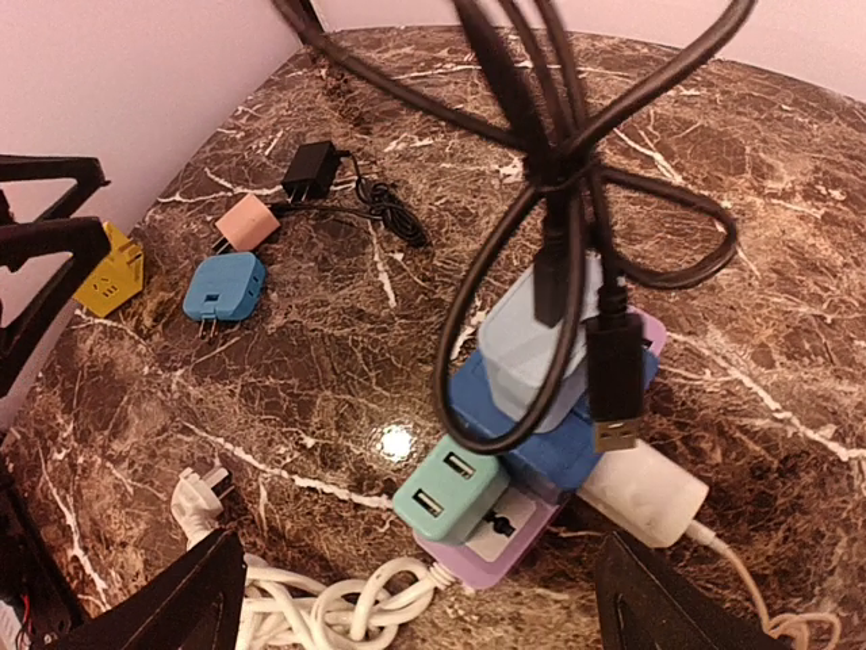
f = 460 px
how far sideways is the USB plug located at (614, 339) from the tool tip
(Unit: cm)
right: 4.4cm
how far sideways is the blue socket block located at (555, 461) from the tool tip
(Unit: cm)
right: 4.3cm
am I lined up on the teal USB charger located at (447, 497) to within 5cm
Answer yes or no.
yes
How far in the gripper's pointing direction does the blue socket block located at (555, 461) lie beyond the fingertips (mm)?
47mm
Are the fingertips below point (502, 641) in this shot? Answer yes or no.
no
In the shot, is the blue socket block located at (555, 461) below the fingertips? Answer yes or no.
no
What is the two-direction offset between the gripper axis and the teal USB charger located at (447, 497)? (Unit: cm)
right: 0.9cm, down: 3.8cm
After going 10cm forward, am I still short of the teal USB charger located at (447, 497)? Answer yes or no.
no
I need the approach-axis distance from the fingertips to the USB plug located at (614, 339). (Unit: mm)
27mm
